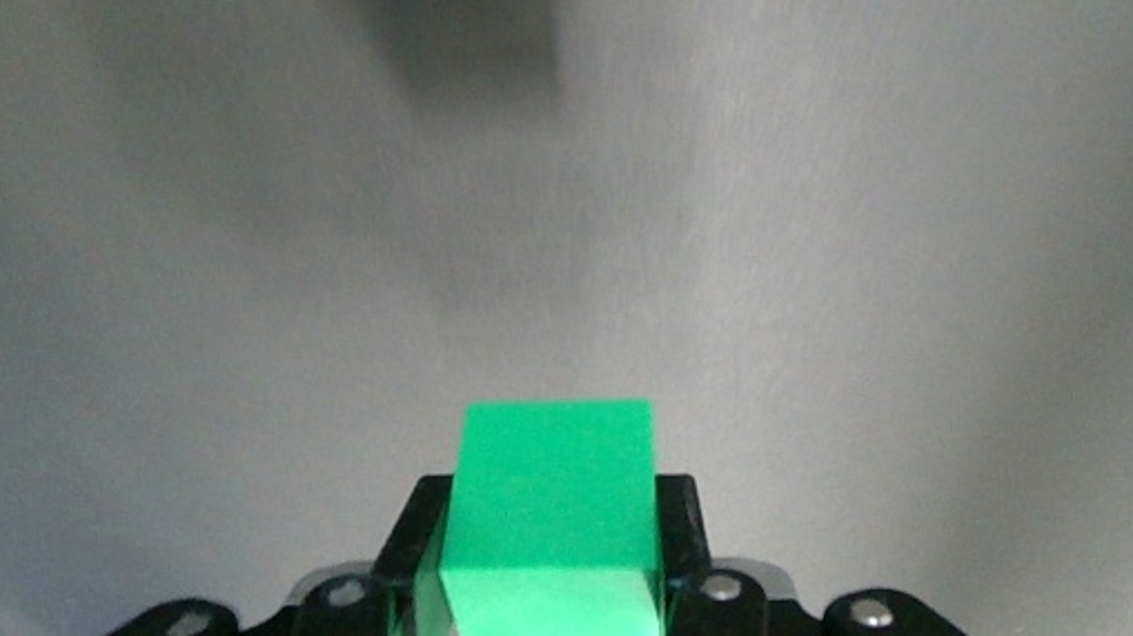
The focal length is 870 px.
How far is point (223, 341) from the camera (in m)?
0.258
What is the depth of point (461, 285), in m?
0.246
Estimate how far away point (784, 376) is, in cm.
27.5
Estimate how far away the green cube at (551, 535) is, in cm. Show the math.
Real size ≈ 3.4 cm
Endpoints: (445, 538), (656, 534)
Size in pixels = √((656 - 445)² + (538 - 534)²) = 211 px
Depth = focal length × real size / size in pixels = 870 × 3.4 / 211 = 14.0 cm
